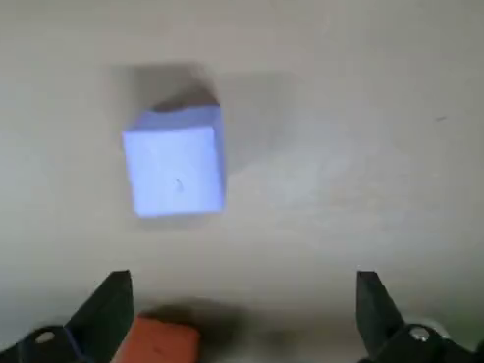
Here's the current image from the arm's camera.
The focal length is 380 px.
the orange block at <159, 347> offset left or right: Left: 9 centimeters.
the purple block at <174, 148> offset left or right: Left: 5 centimeters.
tool-frame up/down offset to the orange block at <159, 347>: Down: 14 centimeters.
